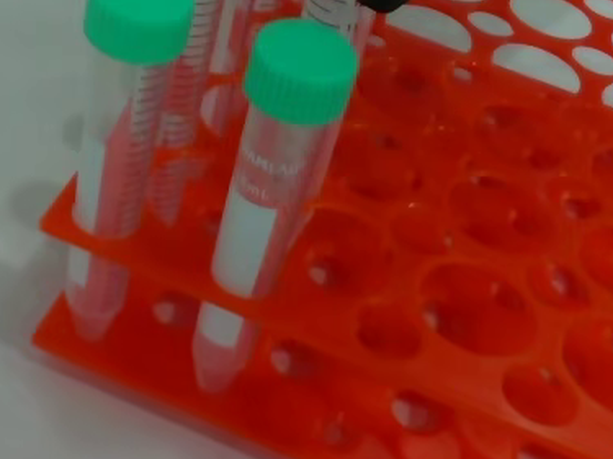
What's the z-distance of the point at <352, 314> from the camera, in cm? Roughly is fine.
About 23 centimetres.
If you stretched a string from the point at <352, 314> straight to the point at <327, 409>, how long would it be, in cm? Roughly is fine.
About 4 centimetres.
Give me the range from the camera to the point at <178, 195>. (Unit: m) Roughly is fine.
About 0.26 metres.
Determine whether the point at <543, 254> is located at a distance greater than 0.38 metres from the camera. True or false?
False.
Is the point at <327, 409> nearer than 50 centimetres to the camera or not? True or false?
True.
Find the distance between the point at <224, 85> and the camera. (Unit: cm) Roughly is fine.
About 27 centimetres.
